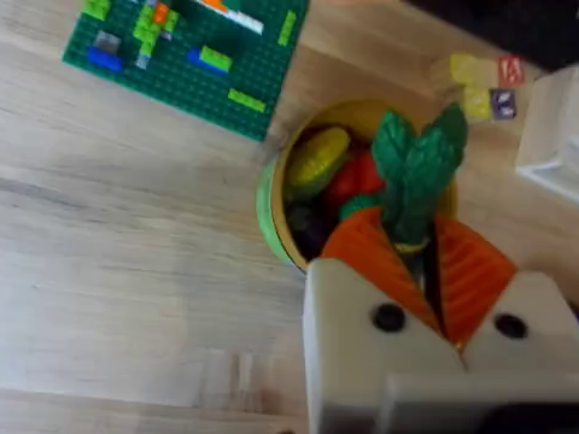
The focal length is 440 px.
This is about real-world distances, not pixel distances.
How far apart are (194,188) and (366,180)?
0.14 m

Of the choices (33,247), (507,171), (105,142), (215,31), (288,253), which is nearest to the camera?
(288,253)

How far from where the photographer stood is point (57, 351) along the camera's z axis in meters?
0.31

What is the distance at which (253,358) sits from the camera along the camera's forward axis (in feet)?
1.18

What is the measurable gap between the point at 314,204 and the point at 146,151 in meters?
0.14

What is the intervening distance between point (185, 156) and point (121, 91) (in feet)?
0.24

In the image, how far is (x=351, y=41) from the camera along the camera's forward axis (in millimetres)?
447

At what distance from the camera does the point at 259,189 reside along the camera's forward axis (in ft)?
1.18

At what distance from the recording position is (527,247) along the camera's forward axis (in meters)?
0.48

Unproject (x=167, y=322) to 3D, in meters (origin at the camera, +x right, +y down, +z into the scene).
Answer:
(-0.095, 0.082, 0.341)

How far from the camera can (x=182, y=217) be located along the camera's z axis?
0.36 m

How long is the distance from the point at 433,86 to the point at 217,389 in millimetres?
370

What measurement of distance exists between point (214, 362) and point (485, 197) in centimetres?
32.9

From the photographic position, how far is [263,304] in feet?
1.21

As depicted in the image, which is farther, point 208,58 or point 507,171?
point 507,171

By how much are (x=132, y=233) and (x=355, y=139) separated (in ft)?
0.64

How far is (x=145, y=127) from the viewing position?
1.184 ft

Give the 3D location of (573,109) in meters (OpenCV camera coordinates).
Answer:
(0.303, -0.115, 0.467)

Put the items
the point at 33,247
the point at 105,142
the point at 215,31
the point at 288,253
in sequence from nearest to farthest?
the point at 288,253
the point at 33,247
the point at 105,142
the point at 215,31

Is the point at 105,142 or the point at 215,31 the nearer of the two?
the point at 105,142

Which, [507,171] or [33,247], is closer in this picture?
[33,247]

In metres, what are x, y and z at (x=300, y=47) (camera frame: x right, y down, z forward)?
(0.011, -0.163, 0.424)

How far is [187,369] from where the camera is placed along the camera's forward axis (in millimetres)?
341
